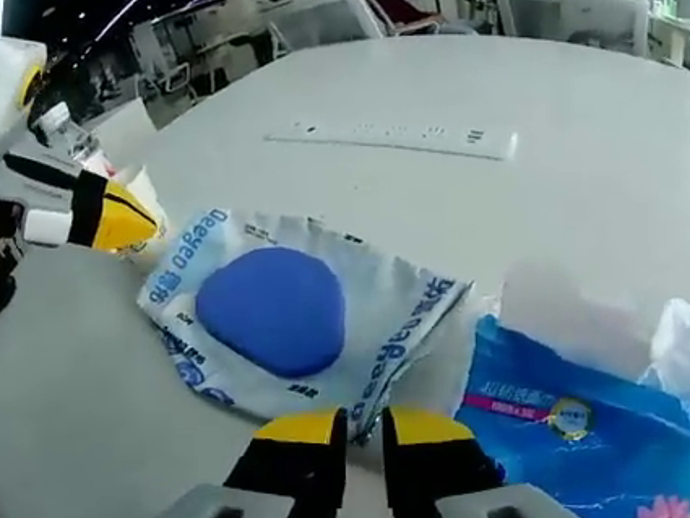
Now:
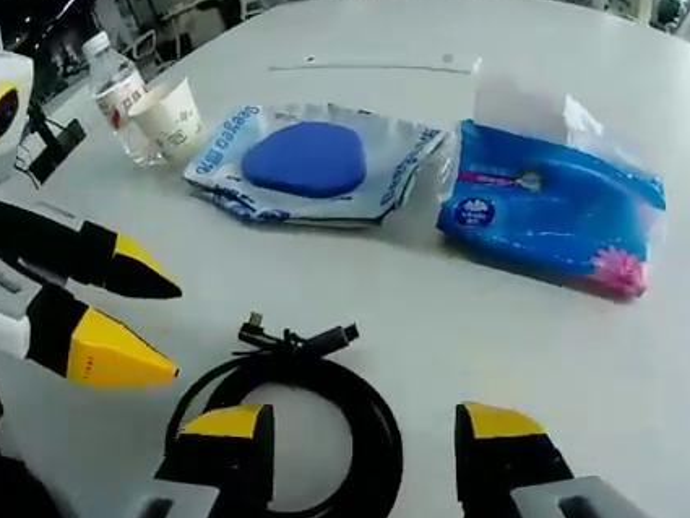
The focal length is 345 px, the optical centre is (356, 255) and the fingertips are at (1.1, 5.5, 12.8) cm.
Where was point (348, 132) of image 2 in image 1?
[326, 272]
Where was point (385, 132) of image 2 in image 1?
[375, 278]
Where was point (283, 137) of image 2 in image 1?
[248, 266]
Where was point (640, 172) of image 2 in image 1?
out of view
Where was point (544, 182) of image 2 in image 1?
[591, 419]
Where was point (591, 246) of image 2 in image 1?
[634, 506]
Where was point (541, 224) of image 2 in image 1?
[573, 483]
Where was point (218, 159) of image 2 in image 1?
[174, 284]
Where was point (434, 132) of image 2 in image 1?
[445, 284]
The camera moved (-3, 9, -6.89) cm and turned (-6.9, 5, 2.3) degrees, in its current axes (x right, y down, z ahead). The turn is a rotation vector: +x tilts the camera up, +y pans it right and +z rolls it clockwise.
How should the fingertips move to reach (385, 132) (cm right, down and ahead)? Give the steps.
In image 1: (375, 278)
Lens distortion: small
Without the rotation = (375, 278) rotated by (6.9, -5, -2.3) degrees = (345, 236)
Parallax in y = 236 - 132 = 104 px
Pixels from centre = 236 - 255 = -19 px
Depth = (focal length × move down - pixels from centre × move ahead) / parallax = (345 × 9 - (-19) × (-6.89)) / 104 = (3105 - 130.91) / 104 = 2974.09 / 104 = 28.6 cm
Right of the camera ≈ 2.5 cm
Down from the camera ≈ -10.7 cm
From the fingertips = (right, down, depth) - fingertips = (2.5, -10.7, 28.6) - (1.1, 5.5, 12.8) = (1.4, -16.2, 15.8) cm
Would the fingertips close on that exact spot? no
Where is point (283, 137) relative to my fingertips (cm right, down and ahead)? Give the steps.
In image 1: (248, 266)
Lens distortion: too large to triangulate
Depth ≈ 29.6 cm
Right of the camera ≈ -6.7 cm
Down from the camera ≈ -10.8 cm
From the fingertips = (right, down, depth) - fingertips = (-6.7, -10.8, 29.6) - (1.1, 5.5, 12.8) = (-7.8, -16.3, 16.8) cm
Would the fingertips close on that exact spot? no
